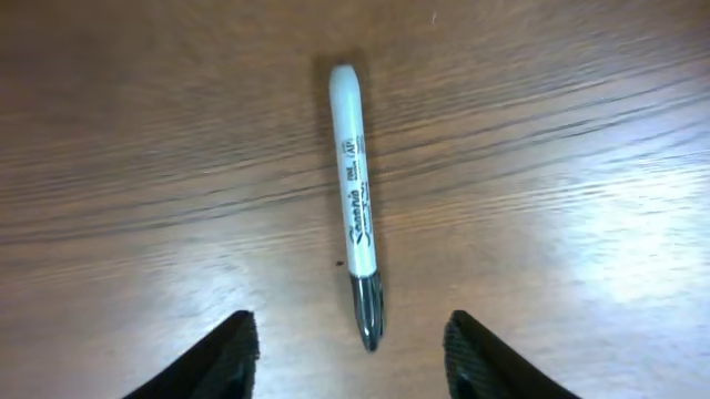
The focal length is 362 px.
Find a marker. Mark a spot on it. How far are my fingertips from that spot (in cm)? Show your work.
Where the fingertips would meet: pixel (352, 327), depth: about 9.5 cm
Marker: pixel (355, 200), depth: about 14.2 cm
Forward = object depth - fingertip depth = 14.2 - 9.5 = 4.7 cm
Right of the fingertips: about 0.1 cm
Down from the fingertips: about -3.4 cm
Straight-line distance = sqrt(forward^2 + right^2 + down^2) = sqrt(4.7^2 + 0.1^2 + (-3.4)^2) = 5.8 cm
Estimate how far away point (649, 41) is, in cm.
12.4
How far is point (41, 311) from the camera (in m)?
0.189
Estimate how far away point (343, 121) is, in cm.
13.0
